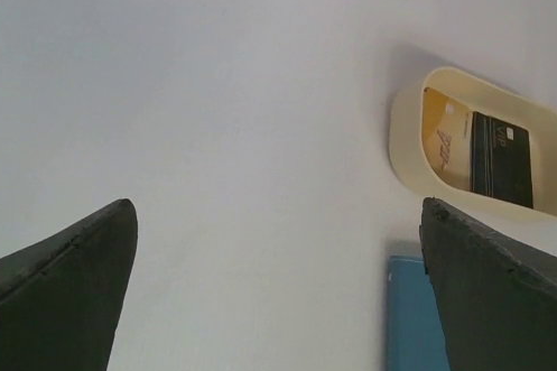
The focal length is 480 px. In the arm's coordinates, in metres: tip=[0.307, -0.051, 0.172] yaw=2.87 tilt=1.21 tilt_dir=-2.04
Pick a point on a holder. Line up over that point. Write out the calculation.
Holder: at (411, 331)
Spot straight below the gripper: (155, 249)
Offset right in the picture ≈ 0.185 m
Offset up in the picture ≈ -0.053 m
Picture right, in the arm's axes = (cos(yaw), sin(yaw)) = (cos(2.87), sin(2.87)) = (-0.963, 0.268)
Picture up, in the arm's axes = (-sin(yaw), cos(yaw)) = (-0.268, -0.963)
Move = offset right × picture right + offset up × picture up = 0.185 × (-0.963, 0.268) + (-0.053) × (-0.268, -0.963) = (-0.164, 0.101) m
Target = tip + move = (0.307, -0.051) + (-0.164, 0.101) = (0.143, 0.050) m
Distance to move = √((-0.164)² + 0.101²) = 0.193 m
Already lined up (within 0.02 m)? 0.193 ≥ 0.02, so no
